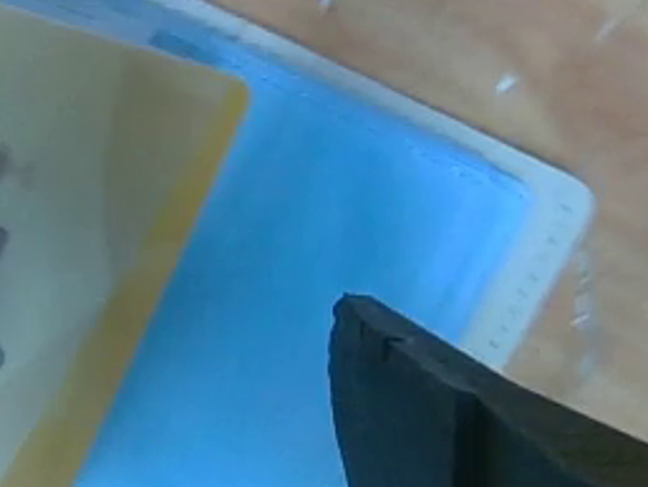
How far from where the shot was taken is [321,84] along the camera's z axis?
0.16m

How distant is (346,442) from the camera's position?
14.7 cm

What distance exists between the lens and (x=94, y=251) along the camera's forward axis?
0.15m

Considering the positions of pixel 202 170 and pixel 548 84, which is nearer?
pixel 202 170

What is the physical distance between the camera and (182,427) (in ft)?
0.57

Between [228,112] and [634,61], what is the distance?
6.3cm

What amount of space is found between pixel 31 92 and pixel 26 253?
2.2 centimetres

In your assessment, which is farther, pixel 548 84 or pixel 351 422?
pixel 548 84

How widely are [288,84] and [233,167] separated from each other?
14 millimetres

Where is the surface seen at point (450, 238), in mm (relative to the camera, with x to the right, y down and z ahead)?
(18, -1, 173)

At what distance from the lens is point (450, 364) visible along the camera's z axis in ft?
0.40

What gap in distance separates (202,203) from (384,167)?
3.1 cm

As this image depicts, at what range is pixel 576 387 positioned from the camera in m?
0.19

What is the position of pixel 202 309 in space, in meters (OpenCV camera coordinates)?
(-0.019, 0.010, 0.167)

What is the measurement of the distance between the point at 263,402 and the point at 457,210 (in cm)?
4.2

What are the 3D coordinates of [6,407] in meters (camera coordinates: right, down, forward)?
(-0.045, 0.023, 0.150)

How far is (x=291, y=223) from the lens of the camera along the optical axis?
0.17 metres

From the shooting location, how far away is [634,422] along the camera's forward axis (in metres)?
0.19

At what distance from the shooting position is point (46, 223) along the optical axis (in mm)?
142

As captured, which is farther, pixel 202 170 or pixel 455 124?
pixel 455 124

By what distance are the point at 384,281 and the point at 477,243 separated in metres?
0.01
